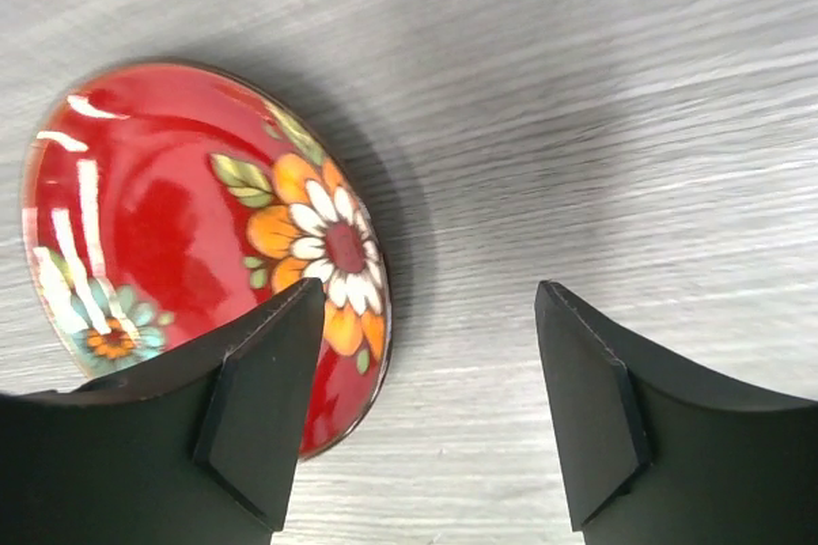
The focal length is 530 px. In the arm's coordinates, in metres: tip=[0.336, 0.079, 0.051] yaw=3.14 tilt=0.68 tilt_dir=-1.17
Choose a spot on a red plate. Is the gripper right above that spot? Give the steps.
Red plate: at (182, 199)
Spot straight below the gripper: (458, 259)
Error right in the picture ≈ -0.101 m
Error up in the picture ≈ 0.016 m
Picture right, in the arm's axes = (cos(yaw), sin(yaw)) = (cos(3.14), sin(3.14)) = (-1.000, 0.002)
Picture up, in the arm's axes = (-sin(yaw), cos(yaw)) = (-0.002, -1.000)
Move = error right × picture right + error up × picture up = -0.101 × (-1.000, 0.002) + 0.016 × (-0.002, -1.000) = (0.101, -0.016) m
Goal = tip + move = (0.336, 0.079) + (0.101, -0.016) = (0.437, 0.063) m
Length of the move = √(0.101² + (-0.016)²) = 0.102 m
Lined up (within 0.02 m)? 0.102 ≥ 0.02, so no
